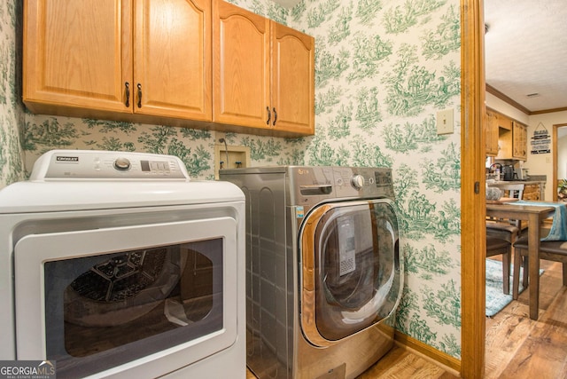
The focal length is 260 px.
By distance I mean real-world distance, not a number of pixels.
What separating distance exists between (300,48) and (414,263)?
168 centimetres

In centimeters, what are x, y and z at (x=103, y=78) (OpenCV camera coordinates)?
(-86, -53, 125)

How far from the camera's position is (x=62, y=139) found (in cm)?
141

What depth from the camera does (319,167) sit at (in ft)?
3.77

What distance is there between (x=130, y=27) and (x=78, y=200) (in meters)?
1.05

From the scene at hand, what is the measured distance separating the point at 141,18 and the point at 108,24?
16 cm

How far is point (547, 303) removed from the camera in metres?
2.11

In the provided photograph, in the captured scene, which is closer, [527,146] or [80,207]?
[80,207]

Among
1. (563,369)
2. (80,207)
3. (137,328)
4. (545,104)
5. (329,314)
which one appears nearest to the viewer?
(80,207)

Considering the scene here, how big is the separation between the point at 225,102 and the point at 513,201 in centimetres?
281

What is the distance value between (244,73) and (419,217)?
137cm

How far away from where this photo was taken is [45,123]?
1372 mm

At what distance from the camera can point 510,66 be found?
3.57 metres

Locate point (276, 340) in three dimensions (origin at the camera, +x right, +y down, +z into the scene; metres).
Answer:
(-0.03, 0.66, 1.16)

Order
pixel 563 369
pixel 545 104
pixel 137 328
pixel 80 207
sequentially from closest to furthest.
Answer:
pixel 80 207
pixel 137 328
pixel 563 369
pixel 545 104

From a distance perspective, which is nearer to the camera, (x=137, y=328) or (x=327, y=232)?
(x=137, y=328)

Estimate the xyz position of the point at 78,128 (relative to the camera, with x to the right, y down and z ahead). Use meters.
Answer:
(-1.13, -0.34, 1.45)

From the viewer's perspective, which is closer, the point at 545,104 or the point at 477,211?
the point at 477,211

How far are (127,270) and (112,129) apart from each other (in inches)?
42.6

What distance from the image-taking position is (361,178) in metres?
1.28

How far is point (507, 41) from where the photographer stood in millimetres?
2914

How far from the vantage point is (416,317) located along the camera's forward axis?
4.89 ft

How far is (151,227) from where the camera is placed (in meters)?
0.78
